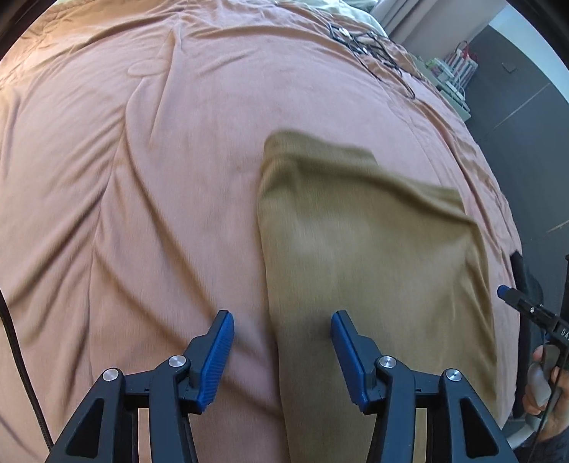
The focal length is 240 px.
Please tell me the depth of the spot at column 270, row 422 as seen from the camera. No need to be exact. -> I'd say 10cm.
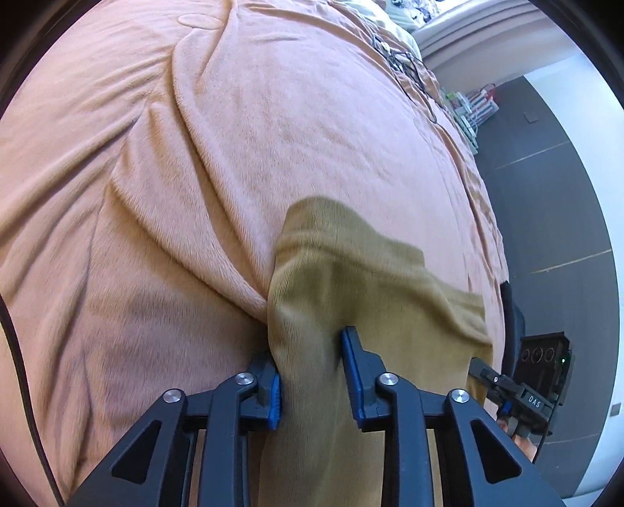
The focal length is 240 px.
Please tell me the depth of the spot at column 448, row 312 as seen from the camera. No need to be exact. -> I'd say 18cm.
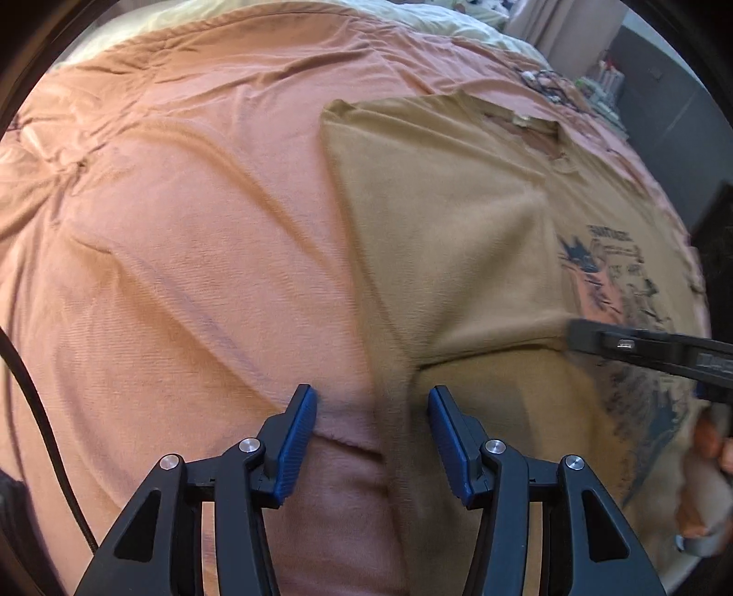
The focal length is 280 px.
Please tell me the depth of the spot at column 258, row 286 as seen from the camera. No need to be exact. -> I'd say 13cm.
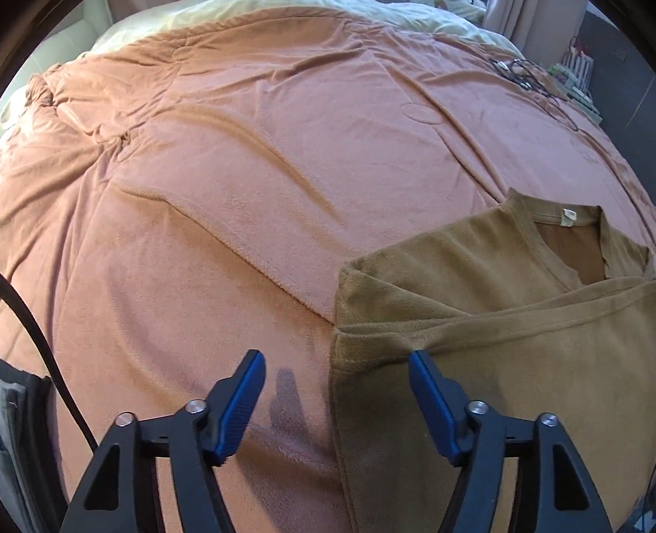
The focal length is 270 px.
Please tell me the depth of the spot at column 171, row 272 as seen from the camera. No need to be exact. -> I'd say 16cm.
